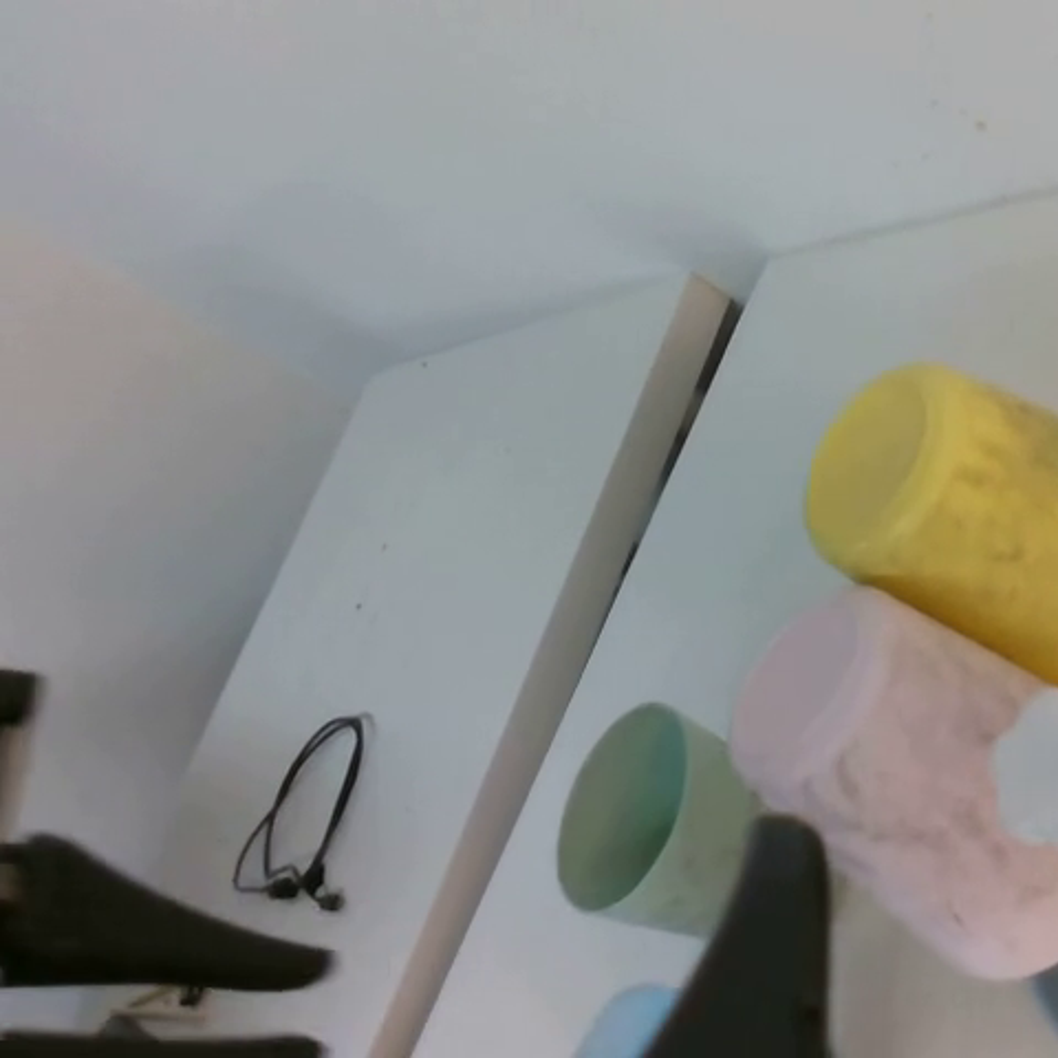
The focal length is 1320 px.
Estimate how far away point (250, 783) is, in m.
1.114
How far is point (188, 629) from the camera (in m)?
1.520
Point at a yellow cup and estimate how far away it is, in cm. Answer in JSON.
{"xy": [942, 501], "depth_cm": 31.6}
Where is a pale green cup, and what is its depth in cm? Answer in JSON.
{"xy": [657, 814], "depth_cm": 51.9}
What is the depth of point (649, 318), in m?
0.891
